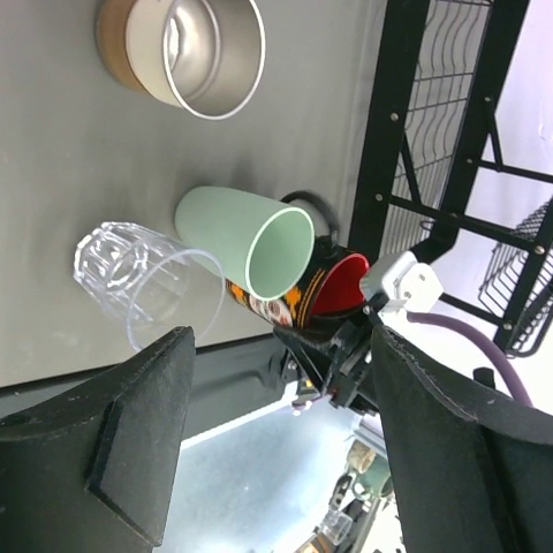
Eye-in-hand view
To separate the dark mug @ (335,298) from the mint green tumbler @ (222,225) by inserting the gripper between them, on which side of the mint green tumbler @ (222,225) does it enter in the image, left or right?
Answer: right
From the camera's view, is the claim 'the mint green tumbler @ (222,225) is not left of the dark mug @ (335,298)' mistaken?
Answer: yes
